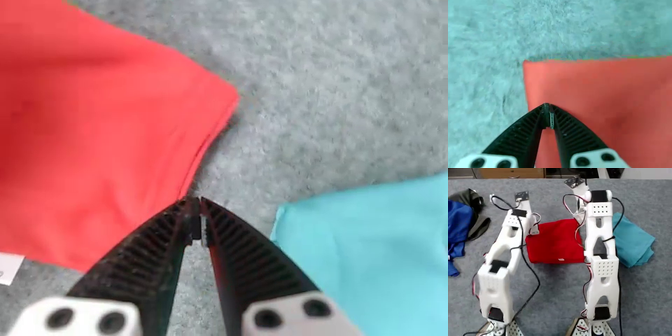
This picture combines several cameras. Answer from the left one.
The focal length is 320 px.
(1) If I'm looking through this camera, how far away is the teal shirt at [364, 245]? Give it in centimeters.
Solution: around 19.2cm
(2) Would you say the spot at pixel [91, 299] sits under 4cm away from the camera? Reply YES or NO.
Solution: NO
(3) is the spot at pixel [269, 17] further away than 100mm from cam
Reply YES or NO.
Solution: YES
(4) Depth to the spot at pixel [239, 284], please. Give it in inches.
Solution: around 3.5in
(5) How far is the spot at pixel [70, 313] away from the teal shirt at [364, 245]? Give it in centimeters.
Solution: around 17.0cm
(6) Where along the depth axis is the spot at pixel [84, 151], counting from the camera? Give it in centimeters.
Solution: around 19.1cm
